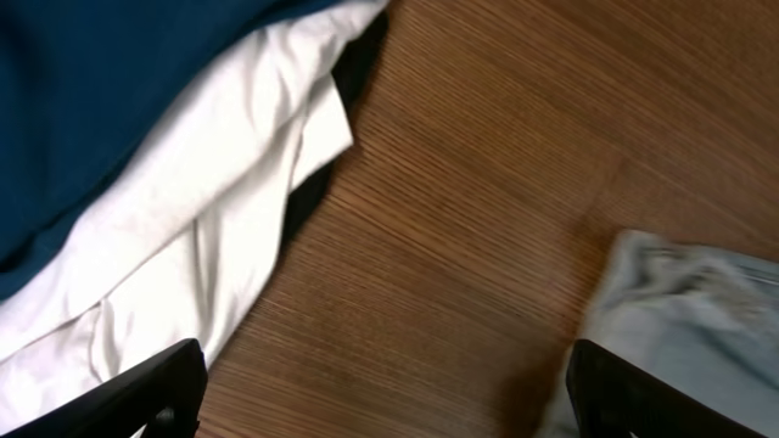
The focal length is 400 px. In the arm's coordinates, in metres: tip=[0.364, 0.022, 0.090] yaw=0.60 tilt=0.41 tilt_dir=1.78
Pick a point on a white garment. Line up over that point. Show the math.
White garment: at (152, 280)
Spot straight below the gripper: (354, 272)
Gap right in the image ~ -0.083 m
Gap up in the image ~ 0.003 m
Image right, in the arm's axes = (cos(yaw), sin(yaw)) = (cos(0.60), sin(0.60)) = (0.825, 0.565)
Image up, in the arm's axes = (-sin(yaw), cos(yaw)) = (-0.565, 0.825)
Move = gap right * image right + gap up * image up = -0.083 * (0.825, 0.565) + 0.003 * (-0.565, 0.825) = (-0.070, -0.044) m
Target = tip + move = (0.364, 0.022) + (-0.070, -0.044) = (0.294, -0.022) m
Distance to move = sqrt((-0.070)**2 + (-0.044)**2) = 0.083 m
Lined up before moving (within 0.02 m)? 0.083 >= 0.02, so no
